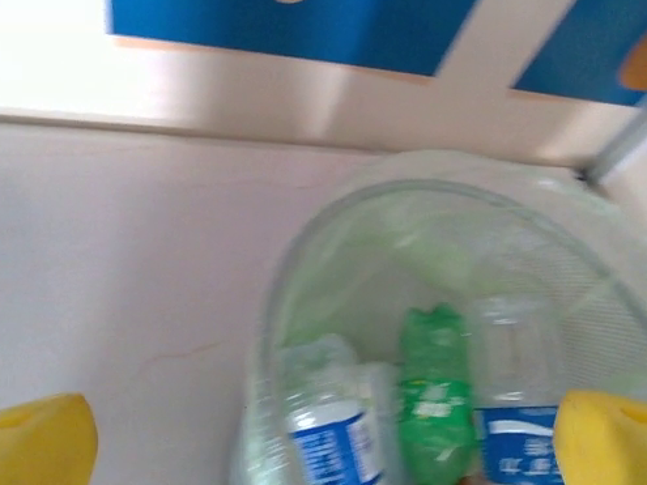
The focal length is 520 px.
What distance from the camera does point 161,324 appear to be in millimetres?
525

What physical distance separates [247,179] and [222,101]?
0.357 feet

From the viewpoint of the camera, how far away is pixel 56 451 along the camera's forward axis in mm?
83

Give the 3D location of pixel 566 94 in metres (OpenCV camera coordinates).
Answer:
(0.369, -0.224, 0.775)

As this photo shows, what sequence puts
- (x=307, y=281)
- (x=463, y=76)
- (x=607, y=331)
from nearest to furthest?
(x=307, y=281)
(x=607, y=331)
(x=463, y=76)

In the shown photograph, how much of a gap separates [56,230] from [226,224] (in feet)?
0.61

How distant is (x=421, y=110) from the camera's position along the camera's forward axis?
29.50 inches

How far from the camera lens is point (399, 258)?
0.39 metres

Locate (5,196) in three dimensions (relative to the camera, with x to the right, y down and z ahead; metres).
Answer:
(-0.348, -0.050, 0.553)

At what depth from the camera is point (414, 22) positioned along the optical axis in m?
0.62

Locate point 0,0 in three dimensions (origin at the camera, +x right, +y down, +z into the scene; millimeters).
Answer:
(-328, -246, 505)

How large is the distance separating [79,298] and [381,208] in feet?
1.13

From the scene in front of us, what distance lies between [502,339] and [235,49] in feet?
1.48

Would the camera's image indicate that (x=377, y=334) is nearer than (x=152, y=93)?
Yes

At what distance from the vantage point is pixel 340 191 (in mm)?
314

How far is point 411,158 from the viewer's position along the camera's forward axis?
332 millimetres

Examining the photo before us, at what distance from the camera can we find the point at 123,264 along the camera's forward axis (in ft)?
1.80

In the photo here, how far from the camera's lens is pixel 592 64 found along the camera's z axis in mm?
729

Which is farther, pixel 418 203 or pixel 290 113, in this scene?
pixel 290 113

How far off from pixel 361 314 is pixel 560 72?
0.52 metres

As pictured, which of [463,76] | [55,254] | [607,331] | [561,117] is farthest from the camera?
[561,117]

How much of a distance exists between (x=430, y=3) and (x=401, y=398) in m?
0.46

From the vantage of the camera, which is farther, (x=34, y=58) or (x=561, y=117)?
(x=561, y=117)
